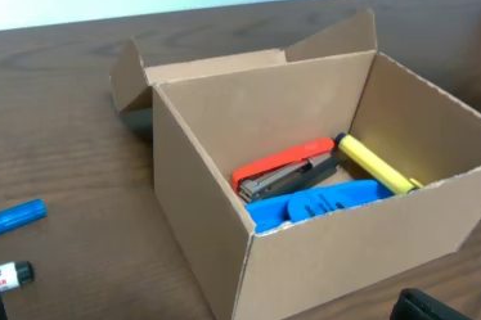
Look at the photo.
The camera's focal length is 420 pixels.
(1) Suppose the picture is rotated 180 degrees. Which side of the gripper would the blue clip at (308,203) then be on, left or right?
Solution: Left
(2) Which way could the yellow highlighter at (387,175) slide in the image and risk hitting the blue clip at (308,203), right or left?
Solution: Left
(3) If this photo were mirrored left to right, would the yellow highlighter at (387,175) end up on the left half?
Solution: Yes
